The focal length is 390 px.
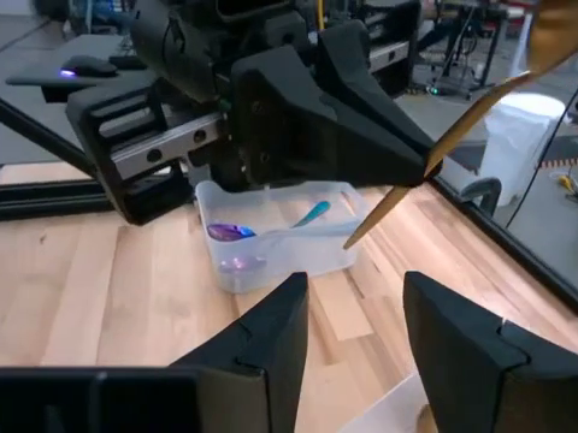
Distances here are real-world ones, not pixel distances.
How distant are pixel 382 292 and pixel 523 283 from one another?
19.5 cm

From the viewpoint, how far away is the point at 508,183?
2157 millimetres

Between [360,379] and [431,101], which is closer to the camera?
[360,379]

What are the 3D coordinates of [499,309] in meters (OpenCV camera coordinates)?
(0.252, 0.112, 0.445)

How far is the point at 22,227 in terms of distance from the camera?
0.557 meters

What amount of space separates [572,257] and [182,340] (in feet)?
7.013

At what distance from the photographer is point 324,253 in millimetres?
467

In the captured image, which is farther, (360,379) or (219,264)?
(219,264)

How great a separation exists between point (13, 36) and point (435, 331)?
18.744 ft

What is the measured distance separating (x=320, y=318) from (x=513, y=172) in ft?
6.957

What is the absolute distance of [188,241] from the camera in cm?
54.1

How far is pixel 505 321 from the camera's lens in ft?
0.237

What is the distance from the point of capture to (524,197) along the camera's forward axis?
232.1 centimetres

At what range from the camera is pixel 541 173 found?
8.864 ft

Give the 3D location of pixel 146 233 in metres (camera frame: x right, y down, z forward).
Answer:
(-0.193, 0.024, 0.554)

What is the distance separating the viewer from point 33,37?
445.1 cm

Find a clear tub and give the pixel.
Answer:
[258,271]

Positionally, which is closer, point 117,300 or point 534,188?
point 117,300
